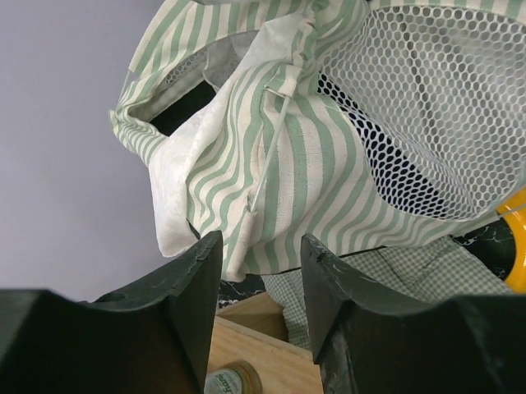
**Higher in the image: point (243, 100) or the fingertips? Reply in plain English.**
In the image, point (243, 100) appears higher than the fingertips.

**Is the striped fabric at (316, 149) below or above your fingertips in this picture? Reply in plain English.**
In the picture, the striped fabric at (316, 149) is above the fingertips.

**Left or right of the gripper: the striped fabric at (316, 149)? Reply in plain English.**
The striped fabric at (316, 149)? right.

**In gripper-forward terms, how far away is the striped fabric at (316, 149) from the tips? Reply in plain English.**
Roughly 74 mm ahead of the tips.

